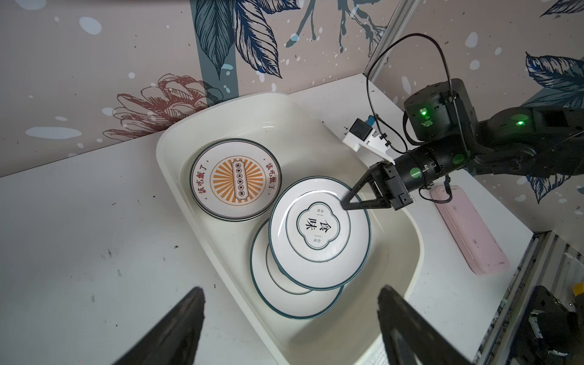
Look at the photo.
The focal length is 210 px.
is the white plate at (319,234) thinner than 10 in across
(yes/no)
Yes
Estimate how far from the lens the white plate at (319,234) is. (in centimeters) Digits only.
37.3
